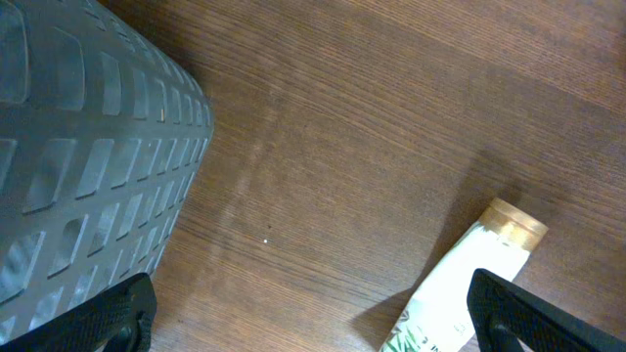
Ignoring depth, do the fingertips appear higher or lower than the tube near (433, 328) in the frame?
higher
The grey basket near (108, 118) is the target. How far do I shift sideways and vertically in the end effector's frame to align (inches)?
left by 3.2, up by 1.5
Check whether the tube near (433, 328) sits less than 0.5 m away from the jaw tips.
yep
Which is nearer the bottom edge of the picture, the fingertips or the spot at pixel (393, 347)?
the spot at pixel (393, 347)
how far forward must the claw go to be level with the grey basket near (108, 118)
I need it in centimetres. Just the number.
5.2
